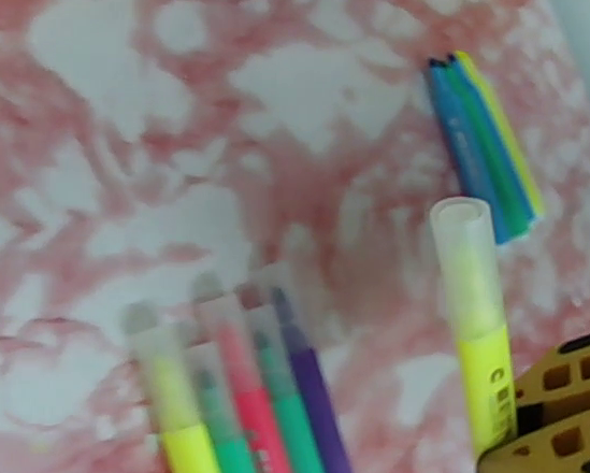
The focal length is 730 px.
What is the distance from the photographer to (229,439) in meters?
0.25

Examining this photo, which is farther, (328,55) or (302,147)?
(328,55)

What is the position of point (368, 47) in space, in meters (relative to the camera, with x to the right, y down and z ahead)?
(0.041, -0.103, 0.391)

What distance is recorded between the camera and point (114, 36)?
0.889 ft

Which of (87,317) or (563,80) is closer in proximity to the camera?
(87,317)

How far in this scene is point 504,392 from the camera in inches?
7.90

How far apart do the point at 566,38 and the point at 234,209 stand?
20.87 inches

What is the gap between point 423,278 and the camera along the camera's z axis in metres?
0.37

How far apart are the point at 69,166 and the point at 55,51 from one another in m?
0.04

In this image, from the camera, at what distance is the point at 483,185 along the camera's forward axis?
415 mm

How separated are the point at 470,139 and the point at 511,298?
0.10 metres

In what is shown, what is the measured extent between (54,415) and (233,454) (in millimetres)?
65

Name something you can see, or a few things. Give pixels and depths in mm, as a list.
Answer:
- yellow pen (489, 396): 199 mm

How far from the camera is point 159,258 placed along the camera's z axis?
0.854 feet

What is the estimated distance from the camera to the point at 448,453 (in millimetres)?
351

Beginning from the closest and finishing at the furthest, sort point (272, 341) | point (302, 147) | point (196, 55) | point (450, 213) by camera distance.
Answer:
1. point (450, 213)
2. point (272, 341)
3. point (196, 55)
4. point (302, 147)

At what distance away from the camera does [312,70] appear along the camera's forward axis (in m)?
0.35

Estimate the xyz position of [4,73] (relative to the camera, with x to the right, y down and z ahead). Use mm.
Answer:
(-99, -57, 234)
